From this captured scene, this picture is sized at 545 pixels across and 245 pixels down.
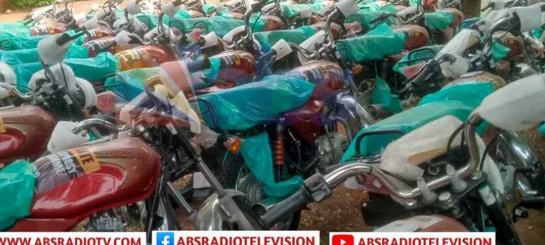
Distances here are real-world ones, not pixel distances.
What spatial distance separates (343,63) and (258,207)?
241cm

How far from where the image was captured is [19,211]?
186 cm

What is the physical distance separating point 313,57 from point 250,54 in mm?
599

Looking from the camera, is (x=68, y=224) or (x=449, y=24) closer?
(x=68, y=224)

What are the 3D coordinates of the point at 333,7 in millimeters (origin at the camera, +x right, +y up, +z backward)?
(674, 1272, -6397)

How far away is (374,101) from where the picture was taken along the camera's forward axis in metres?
5.24

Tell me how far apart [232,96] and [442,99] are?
3.52 ft

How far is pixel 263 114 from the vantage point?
125 inches

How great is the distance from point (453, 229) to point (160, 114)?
1211mm

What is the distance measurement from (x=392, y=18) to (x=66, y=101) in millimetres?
4547

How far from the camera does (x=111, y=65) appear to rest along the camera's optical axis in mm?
4678

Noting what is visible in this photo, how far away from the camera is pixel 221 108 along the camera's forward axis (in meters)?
3.04

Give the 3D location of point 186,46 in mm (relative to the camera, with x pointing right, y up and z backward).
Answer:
(-836, 738, -5573)

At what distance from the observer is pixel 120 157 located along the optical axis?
2.12 m

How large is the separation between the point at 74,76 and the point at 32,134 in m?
0.54

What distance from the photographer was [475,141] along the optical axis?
1715 mm

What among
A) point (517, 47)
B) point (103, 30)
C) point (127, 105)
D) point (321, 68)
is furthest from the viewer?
point (103, 30)

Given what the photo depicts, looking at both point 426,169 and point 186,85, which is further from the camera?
point 186,85

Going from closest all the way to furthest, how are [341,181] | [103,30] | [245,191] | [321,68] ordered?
[341,181]
[245,191]
[321,68]
[103,30]

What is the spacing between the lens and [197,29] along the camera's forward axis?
6.52 metres

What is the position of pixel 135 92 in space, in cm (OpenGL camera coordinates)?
(-71, 16, -299)

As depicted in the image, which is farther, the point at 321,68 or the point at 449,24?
the point at 449,24

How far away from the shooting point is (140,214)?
2.51 m
